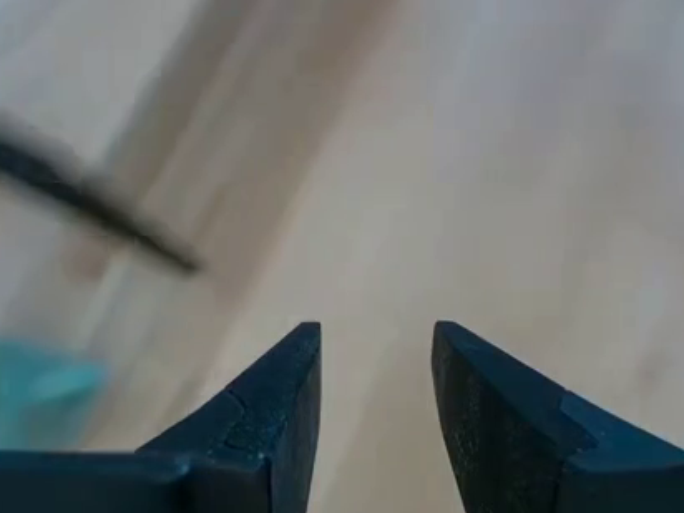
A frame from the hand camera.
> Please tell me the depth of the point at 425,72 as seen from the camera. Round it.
37cm
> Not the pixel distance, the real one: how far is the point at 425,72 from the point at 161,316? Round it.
24cm
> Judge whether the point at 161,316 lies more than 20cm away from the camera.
yes
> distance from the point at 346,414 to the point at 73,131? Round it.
27cm
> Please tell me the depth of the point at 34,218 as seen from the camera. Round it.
35cm
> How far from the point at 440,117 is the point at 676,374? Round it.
21cm
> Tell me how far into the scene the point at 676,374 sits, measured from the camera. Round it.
32cm
